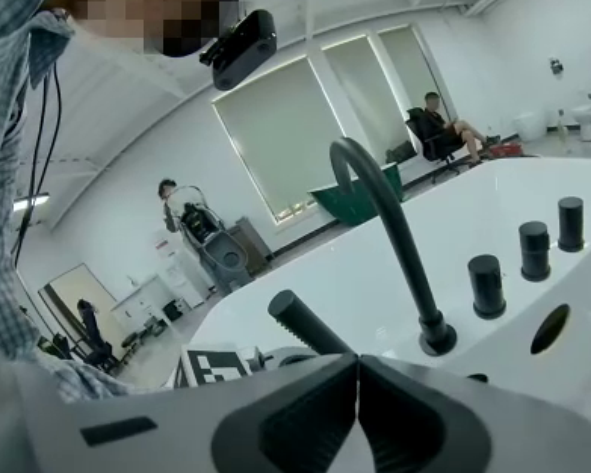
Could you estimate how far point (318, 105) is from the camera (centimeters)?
334.2 centimeters

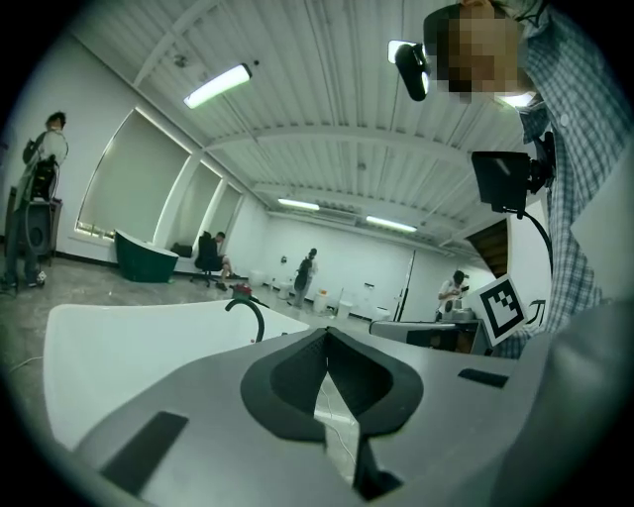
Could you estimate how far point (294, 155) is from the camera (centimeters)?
259.6 centimeters

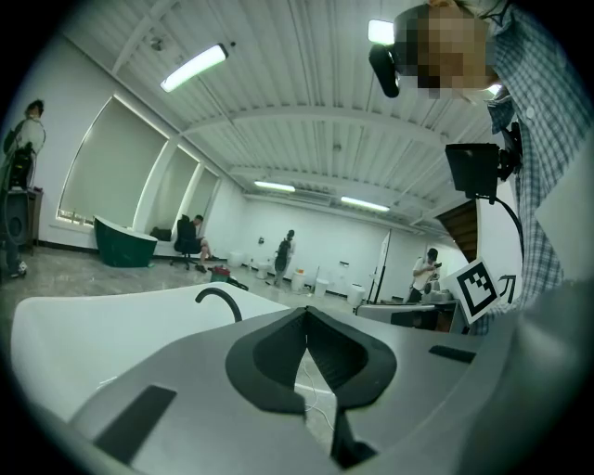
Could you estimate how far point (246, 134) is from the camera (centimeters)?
233.8 centimeters

